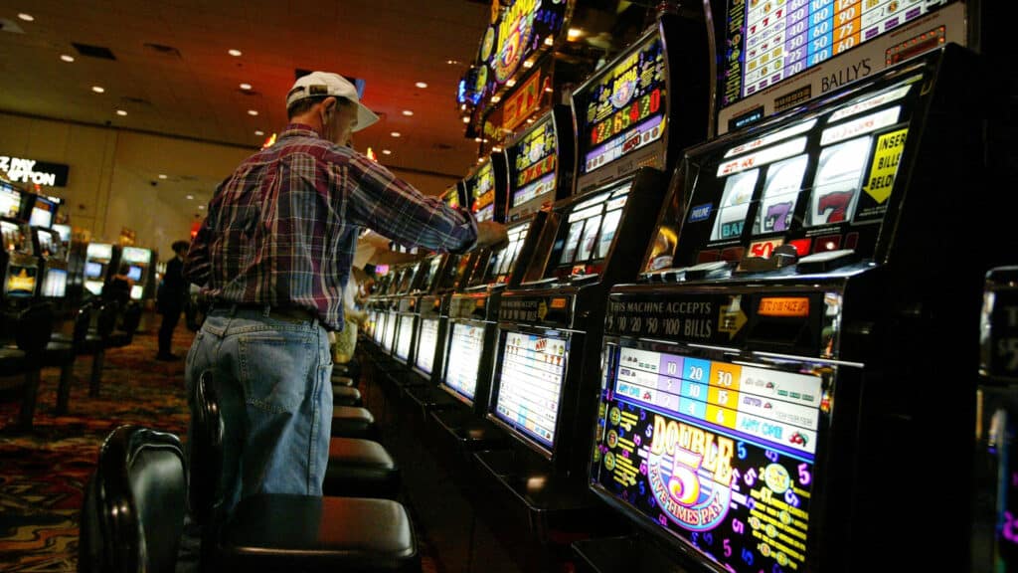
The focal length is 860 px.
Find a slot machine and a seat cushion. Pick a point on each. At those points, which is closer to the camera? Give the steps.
Slot machine: at (585, 271), depth: about 246.4 cm
Seat cushion: at (319, 535), depth: about 182.2 cm
Compare the depths: 182.2 < 246.4
Closer to the camera: seat cushion
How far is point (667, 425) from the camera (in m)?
1.732
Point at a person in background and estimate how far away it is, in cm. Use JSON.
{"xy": [296, 284], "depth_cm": 222.2}
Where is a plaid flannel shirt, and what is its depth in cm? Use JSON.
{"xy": [308, 226], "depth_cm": 228.6}
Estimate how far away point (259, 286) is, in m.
2.214
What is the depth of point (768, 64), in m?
2.048
